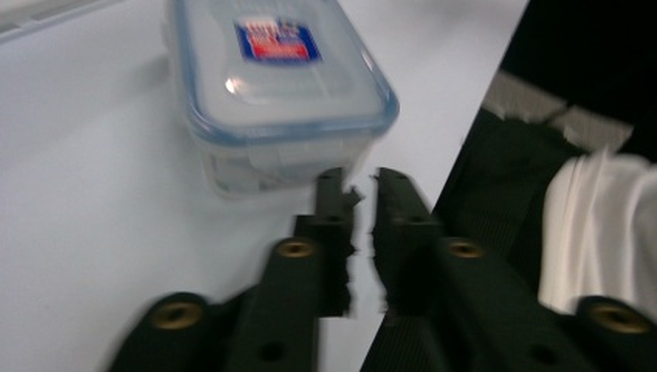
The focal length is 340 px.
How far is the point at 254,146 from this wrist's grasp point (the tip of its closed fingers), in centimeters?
4.6

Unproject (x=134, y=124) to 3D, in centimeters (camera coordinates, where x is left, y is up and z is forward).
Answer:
(10.4, 3.3, 17.9)

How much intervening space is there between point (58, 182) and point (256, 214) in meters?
0.090

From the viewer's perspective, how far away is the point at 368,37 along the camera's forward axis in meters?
0.279

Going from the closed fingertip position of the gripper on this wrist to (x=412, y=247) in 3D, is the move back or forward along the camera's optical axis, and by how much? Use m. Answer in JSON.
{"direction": "back", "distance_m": 0.038}

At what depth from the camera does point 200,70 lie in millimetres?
138

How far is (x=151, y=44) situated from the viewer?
0.722 feet

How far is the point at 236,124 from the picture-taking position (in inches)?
4.97

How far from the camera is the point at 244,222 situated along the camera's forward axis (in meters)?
0.158

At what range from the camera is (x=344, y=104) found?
14.4 centimetres

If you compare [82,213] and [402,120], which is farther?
[402,120]

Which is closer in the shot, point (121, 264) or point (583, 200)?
point (121, 264)

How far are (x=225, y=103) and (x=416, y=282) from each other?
0.098 meters

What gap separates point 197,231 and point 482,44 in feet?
0.994

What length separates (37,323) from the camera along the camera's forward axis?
119 mm

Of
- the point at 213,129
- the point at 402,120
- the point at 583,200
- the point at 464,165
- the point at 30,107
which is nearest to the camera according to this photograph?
the point at 213,129

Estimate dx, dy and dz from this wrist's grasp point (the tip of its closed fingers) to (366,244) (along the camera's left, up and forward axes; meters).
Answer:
(-0.009, -0.021, 0.052)

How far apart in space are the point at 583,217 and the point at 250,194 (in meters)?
0.235

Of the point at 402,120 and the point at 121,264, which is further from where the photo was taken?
the point at 402,120

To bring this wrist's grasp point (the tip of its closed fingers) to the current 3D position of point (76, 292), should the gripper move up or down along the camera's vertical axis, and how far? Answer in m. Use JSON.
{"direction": "down", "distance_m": 0.033}

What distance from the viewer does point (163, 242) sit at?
0.145 metres

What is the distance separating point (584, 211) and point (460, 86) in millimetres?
129

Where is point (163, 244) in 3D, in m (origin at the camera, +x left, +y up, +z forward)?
(0.071, -0.025, 0.145)

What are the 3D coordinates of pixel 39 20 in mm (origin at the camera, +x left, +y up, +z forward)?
(177, 101, 205)

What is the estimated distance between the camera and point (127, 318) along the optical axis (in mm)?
125

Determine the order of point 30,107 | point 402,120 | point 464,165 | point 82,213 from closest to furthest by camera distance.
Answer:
point 82,213 < point 30,107 < point 402,120 < point 464,165

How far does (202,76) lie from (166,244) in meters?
0.073
